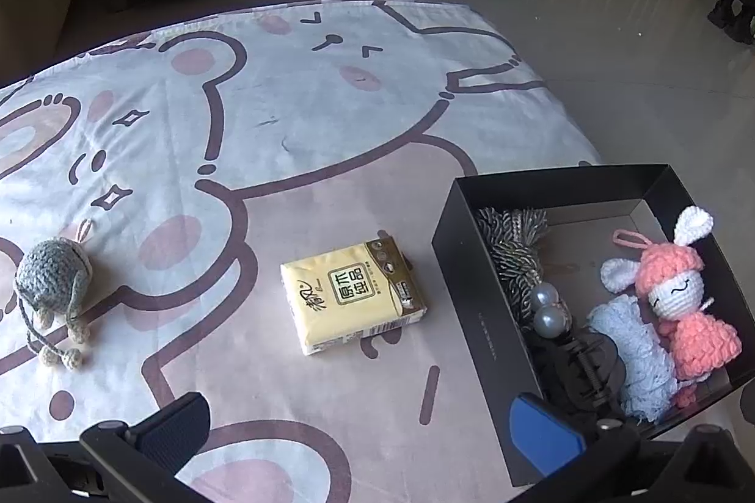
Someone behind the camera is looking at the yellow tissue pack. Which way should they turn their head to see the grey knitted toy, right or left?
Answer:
Left
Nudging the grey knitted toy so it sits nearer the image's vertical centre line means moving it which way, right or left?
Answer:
Right
